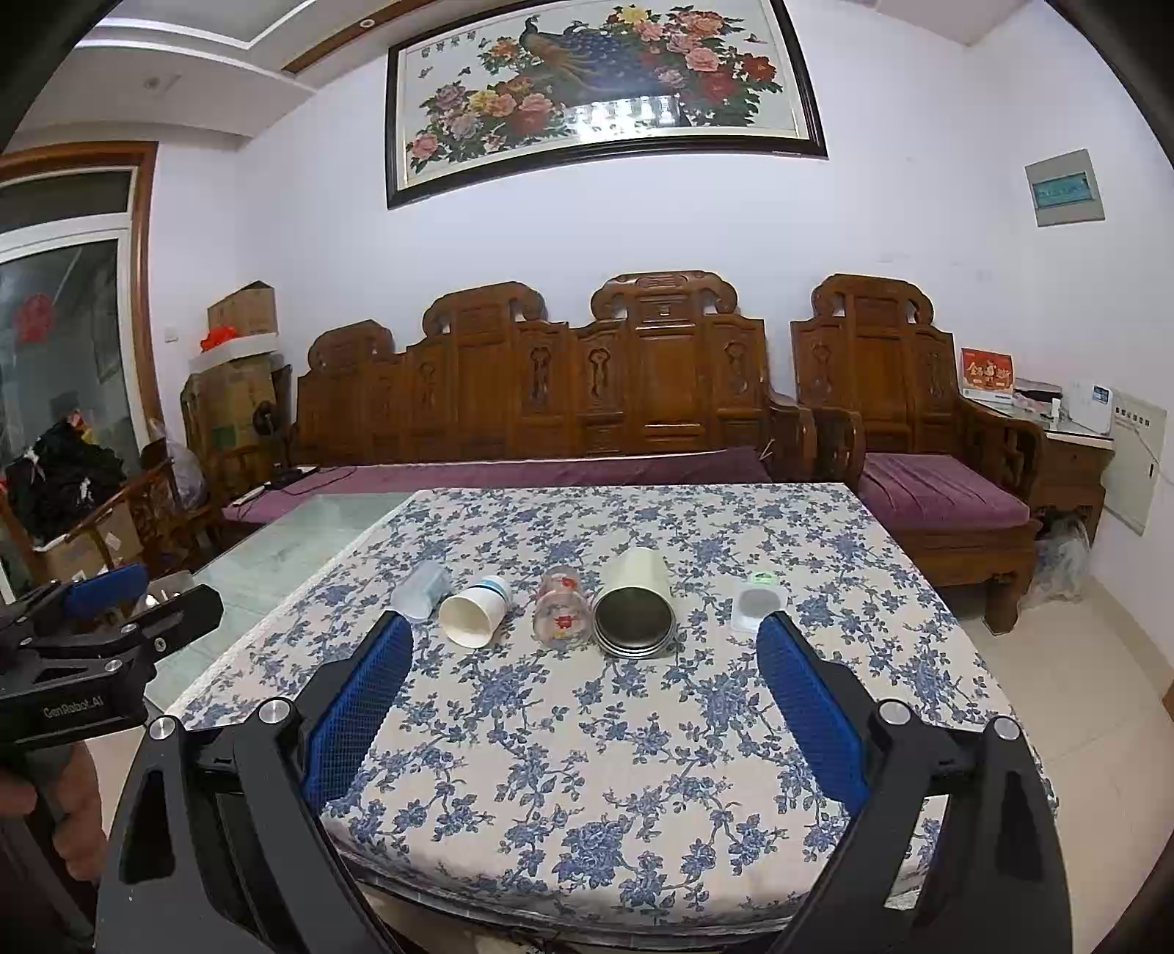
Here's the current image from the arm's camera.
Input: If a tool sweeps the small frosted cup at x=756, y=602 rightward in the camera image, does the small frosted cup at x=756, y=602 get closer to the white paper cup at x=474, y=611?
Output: no
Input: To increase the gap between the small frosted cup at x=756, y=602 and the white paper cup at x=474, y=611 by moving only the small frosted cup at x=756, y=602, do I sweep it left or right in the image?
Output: right
